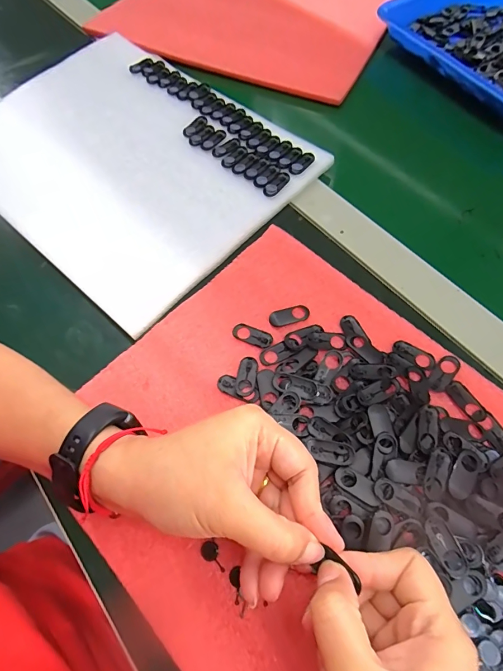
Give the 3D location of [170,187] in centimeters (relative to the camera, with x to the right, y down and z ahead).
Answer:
(-7.8, -14.3, 37.9)

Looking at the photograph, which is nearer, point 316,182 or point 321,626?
point 321,626

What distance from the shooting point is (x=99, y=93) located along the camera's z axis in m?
0.442

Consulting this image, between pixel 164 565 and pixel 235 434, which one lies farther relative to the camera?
pixel 164 565

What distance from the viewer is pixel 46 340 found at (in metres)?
0.328

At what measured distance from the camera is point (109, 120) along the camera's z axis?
42.5cm

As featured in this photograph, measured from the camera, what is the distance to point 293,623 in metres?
0.228

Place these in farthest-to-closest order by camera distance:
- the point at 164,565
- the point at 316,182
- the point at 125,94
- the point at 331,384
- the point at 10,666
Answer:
1. the point at 125,94
2. the point at 316,182
3. the point at 331,384
4. the point at 164,565
5. the point at 10,666

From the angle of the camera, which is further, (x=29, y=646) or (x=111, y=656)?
(x=111, y=656)

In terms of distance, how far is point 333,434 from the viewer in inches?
10.23

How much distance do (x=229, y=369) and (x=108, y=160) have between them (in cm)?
26.5

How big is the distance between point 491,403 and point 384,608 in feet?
0.503

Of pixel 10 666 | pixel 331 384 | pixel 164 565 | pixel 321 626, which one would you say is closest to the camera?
pixel 321 626

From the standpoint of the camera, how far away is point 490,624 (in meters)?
0.217

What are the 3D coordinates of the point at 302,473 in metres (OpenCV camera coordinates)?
(0.027, 0.073, 0.207)

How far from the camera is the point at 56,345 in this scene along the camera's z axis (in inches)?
12.76

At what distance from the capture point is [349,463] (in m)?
0.248

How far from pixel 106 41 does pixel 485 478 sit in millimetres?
602

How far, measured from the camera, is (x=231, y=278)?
332mm

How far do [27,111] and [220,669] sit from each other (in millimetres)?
535

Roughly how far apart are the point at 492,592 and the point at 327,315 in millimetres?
198

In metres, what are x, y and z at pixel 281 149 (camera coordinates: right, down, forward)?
(0.030, -0.185, 0.389)

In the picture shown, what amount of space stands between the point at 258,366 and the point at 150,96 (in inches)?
13.77
